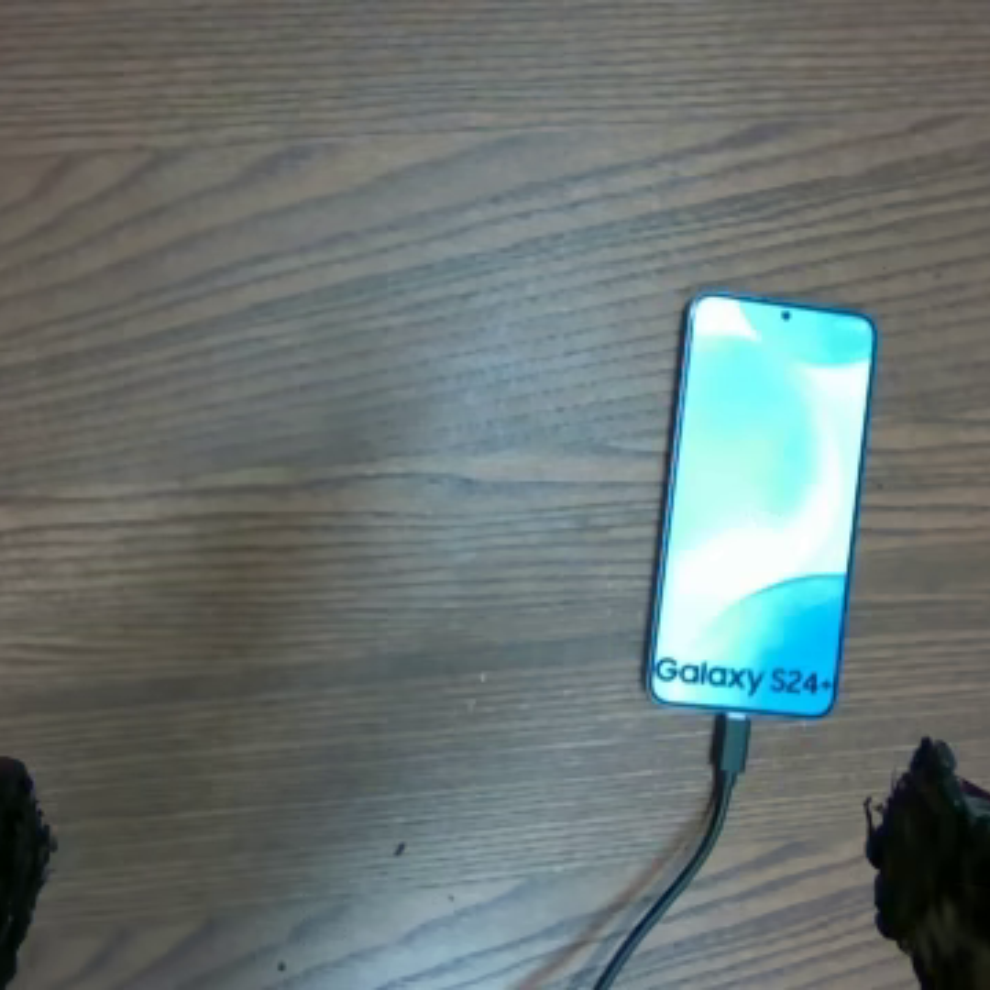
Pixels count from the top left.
Planning a pinch grasp: is the slim rectangular smartphone narrower than the 3.3 centimetres finger gap? Yes or no?
Answer:
no
What is the true length of the slim rectangular smartphone, not its size in pixels?
Answer:
15.6 centimetres
